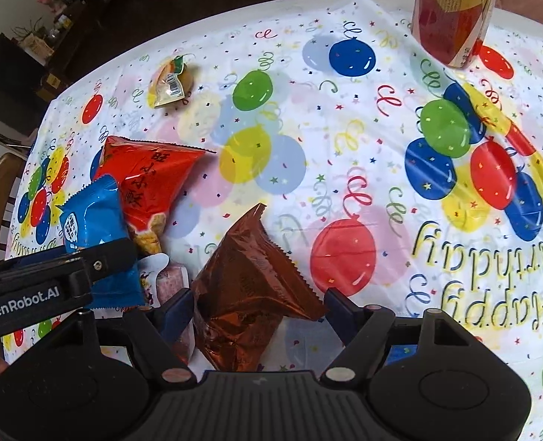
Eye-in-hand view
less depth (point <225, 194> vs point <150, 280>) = point <150, 280>
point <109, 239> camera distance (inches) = 6
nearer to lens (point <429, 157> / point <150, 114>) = point <429, 157>
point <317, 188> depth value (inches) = 8
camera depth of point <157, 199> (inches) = 7
